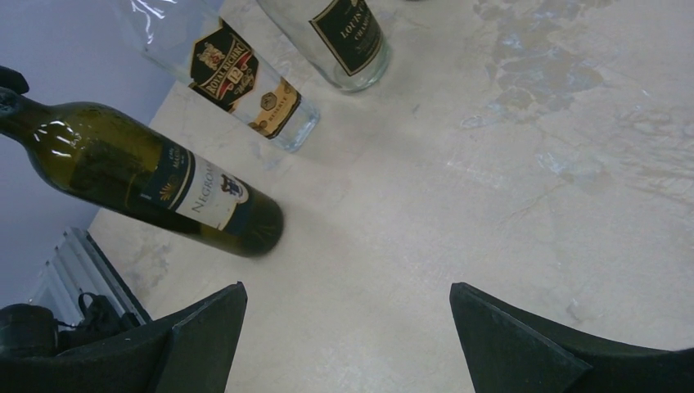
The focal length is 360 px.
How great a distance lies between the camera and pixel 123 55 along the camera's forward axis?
581mm

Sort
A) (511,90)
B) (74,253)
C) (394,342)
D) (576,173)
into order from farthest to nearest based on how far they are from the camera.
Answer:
(74,253), (511,90), (394,342), (576,173)

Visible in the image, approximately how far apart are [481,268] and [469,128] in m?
0.129

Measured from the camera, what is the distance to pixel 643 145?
0.847 feet

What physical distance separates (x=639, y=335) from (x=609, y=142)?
0.139 m

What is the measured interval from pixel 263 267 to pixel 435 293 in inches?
7.72

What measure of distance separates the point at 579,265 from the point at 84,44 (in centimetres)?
70.4

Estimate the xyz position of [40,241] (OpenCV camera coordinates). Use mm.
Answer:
(-537, 69, 602)

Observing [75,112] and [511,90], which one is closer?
[75,112]

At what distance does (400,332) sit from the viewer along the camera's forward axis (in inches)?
11.83

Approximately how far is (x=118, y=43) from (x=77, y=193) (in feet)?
1.456

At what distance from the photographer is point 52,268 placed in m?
0.605

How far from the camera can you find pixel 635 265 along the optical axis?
0.782ft

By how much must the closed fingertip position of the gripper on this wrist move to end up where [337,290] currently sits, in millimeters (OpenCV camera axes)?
(-13, 50, 196)

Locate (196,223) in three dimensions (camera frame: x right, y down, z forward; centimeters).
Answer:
(-13.8, 2.0, 31.2)

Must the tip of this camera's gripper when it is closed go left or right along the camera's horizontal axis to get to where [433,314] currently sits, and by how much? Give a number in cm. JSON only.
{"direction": "right", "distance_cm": 6.8}

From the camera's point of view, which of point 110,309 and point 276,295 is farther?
point 110,309

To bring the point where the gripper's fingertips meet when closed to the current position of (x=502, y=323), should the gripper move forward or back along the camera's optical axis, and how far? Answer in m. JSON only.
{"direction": "back", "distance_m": 0.050}

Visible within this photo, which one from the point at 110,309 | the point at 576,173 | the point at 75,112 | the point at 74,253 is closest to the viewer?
the point at 75,112

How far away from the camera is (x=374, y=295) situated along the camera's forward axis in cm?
32.3

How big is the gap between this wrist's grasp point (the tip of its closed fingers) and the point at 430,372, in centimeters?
17.8

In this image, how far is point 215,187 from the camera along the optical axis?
12.30 inches

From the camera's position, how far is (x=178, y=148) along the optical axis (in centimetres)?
29.3

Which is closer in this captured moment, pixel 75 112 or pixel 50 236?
pixel 75 112

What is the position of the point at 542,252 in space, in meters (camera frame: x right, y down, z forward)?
(0.143, 0.039, 0.268)

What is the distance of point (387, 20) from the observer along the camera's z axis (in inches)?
16.66

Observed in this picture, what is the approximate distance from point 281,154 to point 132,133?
0.191m
